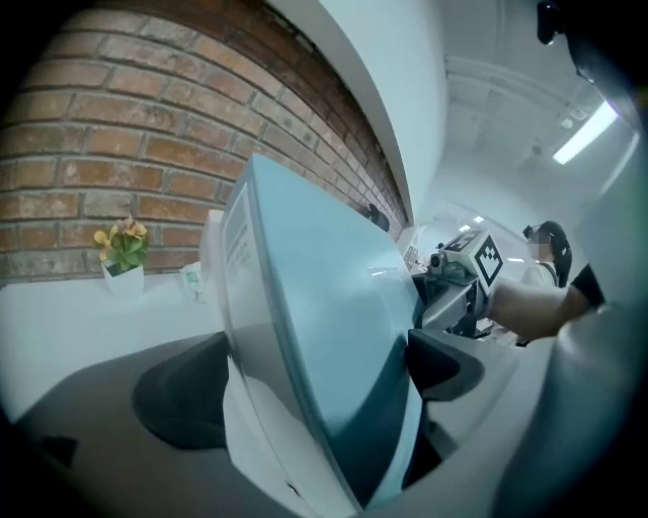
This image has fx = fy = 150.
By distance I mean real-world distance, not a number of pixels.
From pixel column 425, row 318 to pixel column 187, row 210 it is 18 inches.
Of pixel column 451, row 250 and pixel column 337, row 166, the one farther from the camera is pixel column 337, row 166.
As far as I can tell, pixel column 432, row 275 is 8 inches from the camera.
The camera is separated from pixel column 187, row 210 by 11 inches.
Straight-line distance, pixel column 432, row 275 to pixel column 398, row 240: 98 inches.
